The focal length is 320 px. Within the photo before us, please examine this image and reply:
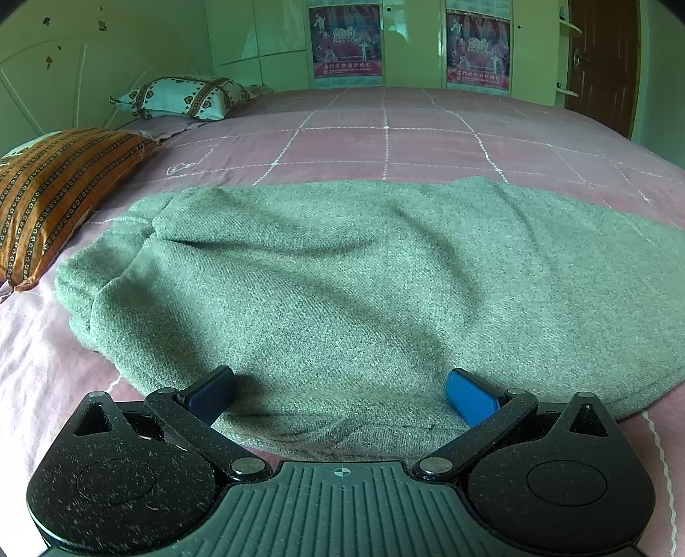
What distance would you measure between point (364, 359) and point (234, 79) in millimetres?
2069

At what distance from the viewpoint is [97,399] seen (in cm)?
7.4

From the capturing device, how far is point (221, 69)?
1.499 metres

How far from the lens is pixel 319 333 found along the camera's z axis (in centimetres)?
16.2

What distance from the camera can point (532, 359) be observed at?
143 millimetres

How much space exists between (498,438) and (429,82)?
200.6 cm

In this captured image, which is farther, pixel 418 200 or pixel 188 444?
pixel 418 200

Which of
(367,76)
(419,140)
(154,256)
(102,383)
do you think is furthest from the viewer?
(367,76)

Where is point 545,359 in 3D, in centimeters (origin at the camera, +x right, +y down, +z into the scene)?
(10.8, 3.2, 14.2)

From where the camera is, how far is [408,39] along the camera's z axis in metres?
1.343

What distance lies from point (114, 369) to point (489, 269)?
24.7 centimetres

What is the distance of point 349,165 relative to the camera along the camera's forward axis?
1.248 ft

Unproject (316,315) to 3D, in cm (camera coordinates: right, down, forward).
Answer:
(-1.3, 0.8, 17.0)

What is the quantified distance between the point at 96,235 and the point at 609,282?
1.729ft

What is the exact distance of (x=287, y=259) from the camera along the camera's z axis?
202mm

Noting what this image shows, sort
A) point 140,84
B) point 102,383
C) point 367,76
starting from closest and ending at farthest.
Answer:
point 102,383
point 140,84
point 367,76

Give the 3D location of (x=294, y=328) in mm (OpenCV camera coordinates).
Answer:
(-24, 15, 164)

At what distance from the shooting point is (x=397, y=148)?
42.4cm

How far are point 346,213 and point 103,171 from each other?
430 millimetres

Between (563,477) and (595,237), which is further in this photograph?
(595,237)

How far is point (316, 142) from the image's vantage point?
0.456 meters

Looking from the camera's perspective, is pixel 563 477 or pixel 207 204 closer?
pixel 563 477

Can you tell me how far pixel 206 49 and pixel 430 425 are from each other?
2107 mm
